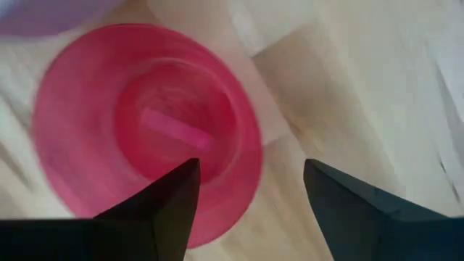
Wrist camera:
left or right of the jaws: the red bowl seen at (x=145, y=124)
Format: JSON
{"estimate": "left"}

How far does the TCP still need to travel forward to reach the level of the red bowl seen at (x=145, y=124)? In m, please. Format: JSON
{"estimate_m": 0.064}

